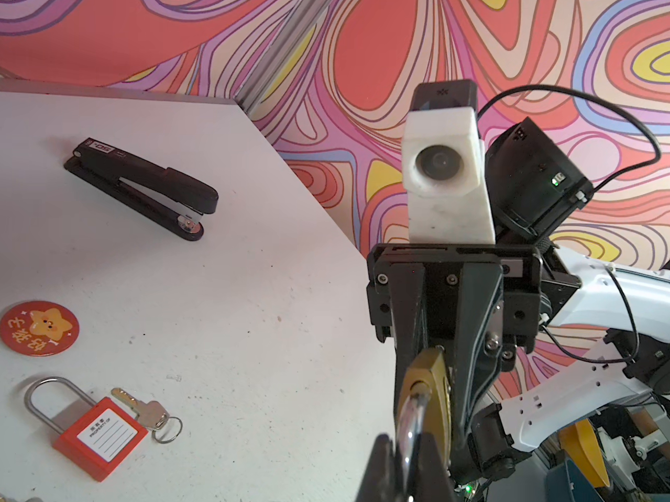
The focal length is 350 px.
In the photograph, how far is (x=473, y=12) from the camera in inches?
24.78

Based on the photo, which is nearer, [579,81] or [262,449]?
[262,449]

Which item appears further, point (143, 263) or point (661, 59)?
point (661, 59)

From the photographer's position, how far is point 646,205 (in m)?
0.583

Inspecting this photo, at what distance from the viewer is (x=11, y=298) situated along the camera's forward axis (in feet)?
1.177

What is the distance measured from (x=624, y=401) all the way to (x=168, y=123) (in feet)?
2.522

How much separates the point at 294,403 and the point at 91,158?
0.358 meters

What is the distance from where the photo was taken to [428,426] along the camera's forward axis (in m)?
0.115

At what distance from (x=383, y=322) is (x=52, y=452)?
27.8 cm

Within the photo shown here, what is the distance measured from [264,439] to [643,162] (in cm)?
73.4

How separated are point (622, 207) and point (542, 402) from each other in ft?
1.403

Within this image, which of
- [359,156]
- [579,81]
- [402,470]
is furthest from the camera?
[359,156]

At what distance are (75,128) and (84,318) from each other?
0.251 metres

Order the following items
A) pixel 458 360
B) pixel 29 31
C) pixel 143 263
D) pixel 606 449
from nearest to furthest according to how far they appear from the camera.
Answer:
pixel 458 360, pixel 143 263, pixel 29 31, pixel 606 449

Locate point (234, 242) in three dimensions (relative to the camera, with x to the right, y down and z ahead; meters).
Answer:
(-0.142, -0.012, 0.567)

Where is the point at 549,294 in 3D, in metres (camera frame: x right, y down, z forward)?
(0.187, 0.036, 0.275)

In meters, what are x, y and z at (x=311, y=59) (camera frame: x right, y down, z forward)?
(-0.040, -0.387, 0.793)

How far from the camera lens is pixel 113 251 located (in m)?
0.441

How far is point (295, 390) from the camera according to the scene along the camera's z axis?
0.479 m

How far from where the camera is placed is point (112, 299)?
40.9cm

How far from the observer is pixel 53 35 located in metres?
0.510

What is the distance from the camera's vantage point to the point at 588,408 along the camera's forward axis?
0.396 m

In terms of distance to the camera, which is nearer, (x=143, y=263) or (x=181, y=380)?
(x=181, y=380)
